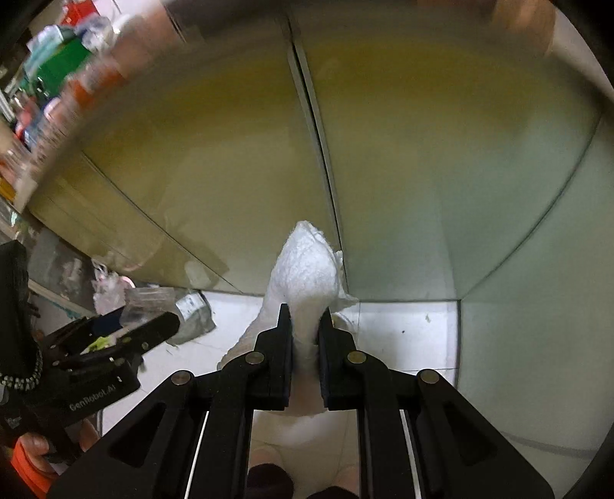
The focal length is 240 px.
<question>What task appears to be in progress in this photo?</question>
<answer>A gripper appears to be wiping a smooth panel with a white cloth or paper towel.</answer>
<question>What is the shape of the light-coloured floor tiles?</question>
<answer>The floor tiles appear to be rectangular.</answer>
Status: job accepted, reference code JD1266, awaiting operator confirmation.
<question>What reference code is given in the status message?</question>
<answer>JD1266</answer>
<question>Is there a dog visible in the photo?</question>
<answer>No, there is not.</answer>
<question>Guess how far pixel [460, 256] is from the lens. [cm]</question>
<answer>30.9 centimeters</answer>
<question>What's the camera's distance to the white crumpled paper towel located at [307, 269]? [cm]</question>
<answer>12.0 centimeters</answer>
